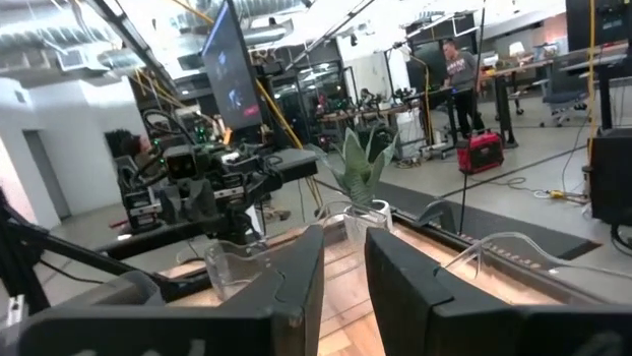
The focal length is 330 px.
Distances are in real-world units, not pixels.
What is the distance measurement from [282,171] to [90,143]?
5.31 metres

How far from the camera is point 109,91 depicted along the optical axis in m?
5.08

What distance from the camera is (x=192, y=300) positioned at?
2.079ft

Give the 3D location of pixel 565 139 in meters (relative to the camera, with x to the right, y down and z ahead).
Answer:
(3.063, -0.467, 3.997)

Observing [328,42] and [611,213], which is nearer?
[611,213]

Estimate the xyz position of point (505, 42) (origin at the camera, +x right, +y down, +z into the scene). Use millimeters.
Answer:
(2841, -2032, 4891)

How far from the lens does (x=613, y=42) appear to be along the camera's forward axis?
2.20 metres

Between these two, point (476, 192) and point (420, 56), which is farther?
point (420, 56)

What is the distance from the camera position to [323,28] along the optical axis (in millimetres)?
5053

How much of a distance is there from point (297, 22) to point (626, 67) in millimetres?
3956

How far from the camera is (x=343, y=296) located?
1.739ft

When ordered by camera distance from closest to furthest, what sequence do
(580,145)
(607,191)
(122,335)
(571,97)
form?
(122,335) → (607,191) → (580,145) → (571,97)

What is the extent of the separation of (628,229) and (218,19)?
242.6cm

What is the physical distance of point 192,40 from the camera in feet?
15.82

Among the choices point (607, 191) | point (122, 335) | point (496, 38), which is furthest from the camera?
point (496, 38)

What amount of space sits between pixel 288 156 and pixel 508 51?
5.05m

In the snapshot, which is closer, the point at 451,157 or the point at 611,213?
the point at 611,213

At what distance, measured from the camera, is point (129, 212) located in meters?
0.50

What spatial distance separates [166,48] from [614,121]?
207.38 inches

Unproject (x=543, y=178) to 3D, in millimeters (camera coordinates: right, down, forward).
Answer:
(2087, 5, 2995)

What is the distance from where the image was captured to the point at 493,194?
9.629 feet

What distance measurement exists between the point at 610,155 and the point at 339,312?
7.101ft

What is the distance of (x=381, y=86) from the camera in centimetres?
540.9
